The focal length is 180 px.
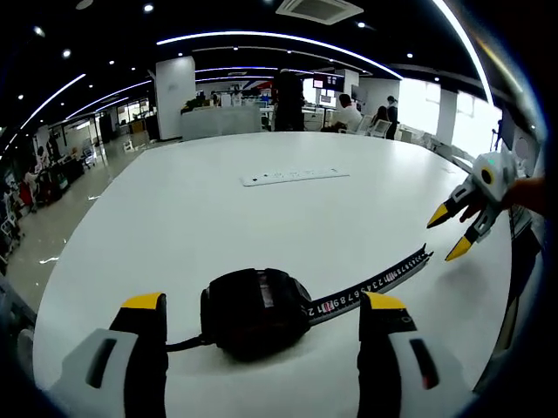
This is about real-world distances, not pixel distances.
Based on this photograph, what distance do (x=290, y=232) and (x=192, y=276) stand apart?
15.9cm

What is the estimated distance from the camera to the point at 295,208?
344mm

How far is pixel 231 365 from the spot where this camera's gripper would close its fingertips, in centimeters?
9.4

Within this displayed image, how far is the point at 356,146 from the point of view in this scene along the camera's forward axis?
823mm

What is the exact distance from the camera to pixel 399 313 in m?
0.07

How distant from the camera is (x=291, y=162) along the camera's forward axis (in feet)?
1.80

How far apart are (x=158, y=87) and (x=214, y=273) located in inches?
229.38

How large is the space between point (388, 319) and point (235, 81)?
6.81 m

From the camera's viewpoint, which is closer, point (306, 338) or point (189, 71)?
point (306, 338)

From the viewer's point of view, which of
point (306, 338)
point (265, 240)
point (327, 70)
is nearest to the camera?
point (306, 338)

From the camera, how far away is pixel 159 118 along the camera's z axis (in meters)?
3.98

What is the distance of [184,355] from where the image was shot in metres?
0.13

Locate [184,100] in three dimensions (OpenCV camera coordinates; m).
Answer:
(-2.420, -3.168, 4.027)

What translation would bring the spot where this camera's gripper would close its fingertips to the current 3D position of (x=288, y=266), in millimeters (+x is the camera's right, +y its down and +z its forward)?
(18, 9, 118)

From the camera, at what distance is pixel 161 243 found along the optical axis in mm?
255

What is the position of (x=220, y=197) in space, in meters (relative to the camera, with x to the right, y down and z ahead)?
(-0.106, -0.035, 0.372)

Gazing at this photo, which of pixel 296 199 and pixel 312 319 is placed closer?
pixel 312 319

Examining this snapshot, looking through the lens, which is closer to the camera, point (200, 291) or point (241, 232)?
point (200, 291)

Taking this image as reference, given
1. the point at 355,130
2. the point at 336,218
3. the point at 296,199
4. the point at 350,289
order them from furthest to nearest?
the point at 355,130, the point at 296,199, the point at 336,218, the point at 350,289

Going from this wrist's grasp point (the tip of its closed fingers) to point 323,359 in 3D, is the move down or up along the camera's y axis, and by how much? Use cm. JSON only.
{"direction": "down", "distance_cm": 8.2}

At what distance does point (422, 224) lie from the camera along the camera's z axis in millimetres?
308

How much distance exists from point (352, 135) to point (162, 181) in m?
1.19

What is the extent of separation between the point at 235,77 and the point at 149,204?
6.53 m

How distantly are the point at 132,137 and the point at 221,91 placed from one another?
3.19 meters

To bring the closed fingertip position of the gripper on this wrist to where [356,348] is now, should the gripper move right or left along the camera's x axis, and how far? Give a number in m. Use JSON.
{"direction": "right", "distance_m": 0.083}

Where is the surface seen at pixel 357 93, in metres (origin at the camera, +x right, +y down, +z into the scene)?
(2.133, -3.004, 3.517)

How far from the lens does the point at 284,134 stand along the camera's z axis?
3.055 ft
